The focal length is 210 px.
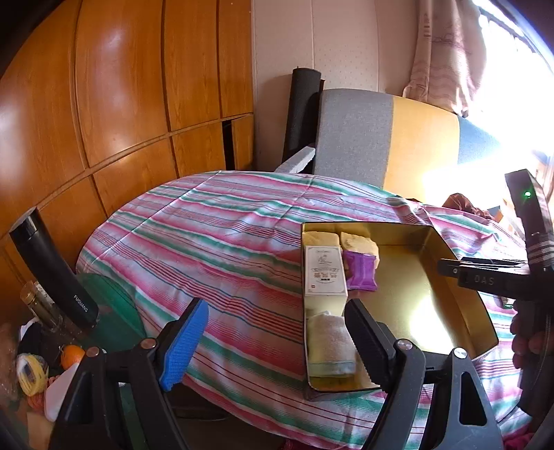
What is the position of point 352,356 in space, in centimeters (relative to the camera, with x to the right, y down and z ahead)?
(8.0, 11.8, 18.8)

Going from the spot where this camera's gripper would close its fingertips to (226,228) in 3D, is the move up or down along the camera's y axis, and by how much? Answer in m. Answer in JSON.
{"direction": "up", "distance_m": 0.065}

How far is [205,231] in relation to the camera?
1.458 ft

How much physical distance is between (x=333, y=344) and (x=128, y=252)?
44.0 cm

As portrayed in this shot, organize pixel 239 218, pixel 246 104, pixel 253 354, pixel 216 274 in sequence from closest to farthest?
pixel 253 354 → pixel 216 274 → pixel 239 218 → pixel 246 104

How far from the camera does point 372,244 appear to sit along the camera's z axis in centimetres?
34.7

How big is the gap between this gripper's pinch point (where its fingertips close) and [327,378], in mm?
145

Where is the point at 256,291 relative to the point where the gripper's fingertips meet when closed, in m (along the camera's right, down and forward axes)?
(-0.029, 0.040, 0.183)

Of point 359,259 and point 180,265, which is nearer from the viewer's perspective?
point 359,259

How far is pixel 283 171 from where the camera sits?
0.748m

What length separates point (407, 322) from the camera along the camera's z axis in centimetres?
25.2

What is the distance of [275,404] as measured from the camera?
184 mm

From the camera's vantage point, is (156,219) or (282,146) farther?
(282,146)

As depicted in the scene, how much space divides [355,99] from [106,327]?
125.5 cm

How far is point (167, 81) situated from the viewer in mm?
592

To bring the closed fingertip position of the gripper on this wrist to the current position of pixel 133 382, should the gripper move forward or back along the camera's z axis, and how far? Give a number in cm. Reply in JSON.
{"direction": "back", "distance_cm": 8.1}

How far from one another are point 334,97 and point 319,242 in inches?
37.54

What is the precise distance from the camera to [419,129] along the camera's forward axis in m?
0.754

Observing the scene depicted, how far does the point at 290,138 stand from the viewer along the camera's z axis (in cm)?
111.2

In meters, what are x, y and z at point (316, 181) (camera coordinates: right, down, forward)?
(0.117, -0.172, 0.581)

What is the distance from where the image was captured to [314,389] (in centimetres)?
15.2

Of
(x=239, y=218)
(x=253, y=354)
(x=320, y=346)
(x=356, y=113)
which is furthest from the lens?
(x=356, y=113)

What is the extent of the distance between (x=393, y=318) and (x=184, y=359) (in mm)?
284

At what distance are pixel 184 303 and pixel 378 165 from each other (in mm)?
1022

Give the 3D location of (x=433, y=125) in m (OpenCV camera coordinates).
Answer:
(0.780, -0.576, 0.713)

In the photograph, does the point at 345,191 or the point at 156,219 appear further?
the point at 345,191

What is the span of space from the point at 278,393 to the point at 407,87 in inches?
55.35
